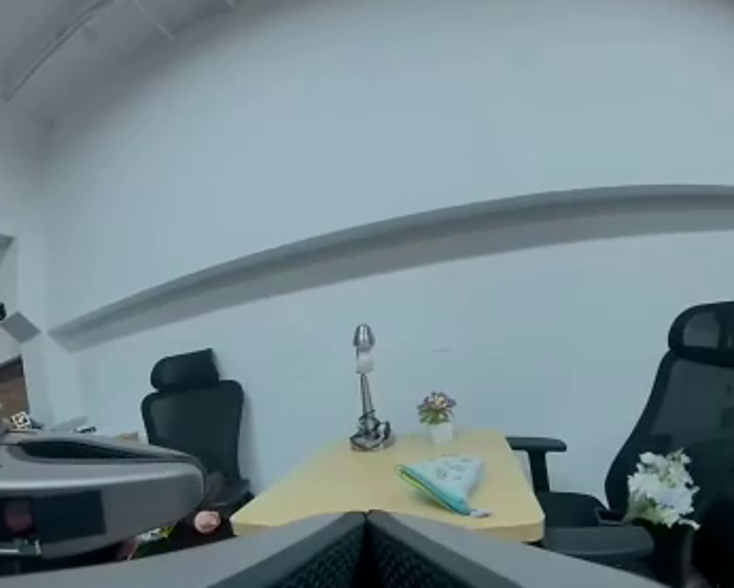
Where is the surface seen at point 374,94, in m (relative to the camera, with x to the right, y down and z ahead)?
(0.030, -0.828, 1.256)

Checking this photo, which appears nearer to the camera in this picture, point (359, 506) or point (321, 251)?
point (359, 506)

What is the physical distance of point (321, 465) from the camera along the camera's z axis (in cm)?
81.5

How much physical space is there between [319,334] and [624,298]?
1.26 metres

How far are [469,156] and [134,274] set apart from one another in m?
1.60

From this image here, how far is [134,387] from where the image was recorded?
1523 millimetres

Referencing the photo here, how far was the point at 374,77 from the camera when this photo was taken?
4.163 feet

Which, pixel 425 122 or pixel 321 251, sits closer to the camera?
pixel 425 122

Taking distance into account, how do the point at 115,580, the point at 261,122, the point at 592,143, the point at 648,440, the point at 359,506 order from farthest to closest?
the point at 261,122 > the point at 592,143 > the point at 648,440 > the point at 359,506 > the point at 115,580

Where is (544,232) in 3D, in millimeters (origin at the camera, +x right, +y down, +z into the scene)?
(691, -260, 1179)

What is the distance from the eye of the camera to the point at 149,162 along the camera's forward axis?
1497 mm

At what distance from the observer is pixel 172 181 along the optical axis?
1432 mm

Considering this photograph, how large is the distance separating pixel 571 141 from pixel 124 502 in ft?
4.80

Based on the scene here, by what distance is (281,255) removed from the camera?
1346 mm

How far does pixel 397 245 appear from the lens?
4.263ft

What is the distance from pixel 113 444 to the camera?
12.5cm

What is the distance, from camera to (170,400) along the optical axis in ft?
4.26

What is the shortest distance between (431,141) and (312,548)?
1.31m

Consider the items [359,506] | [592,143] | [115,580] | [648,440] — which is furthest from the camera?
[592,143]

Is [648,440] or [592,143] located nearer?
[648,440]

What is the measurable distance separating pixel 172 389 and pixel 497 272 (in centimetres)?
151.8

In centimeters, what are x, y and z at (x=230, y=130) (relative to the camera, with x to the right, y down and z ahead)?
(-62.5, -77.8, 139.0)

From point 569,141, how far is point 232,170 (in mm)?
1369
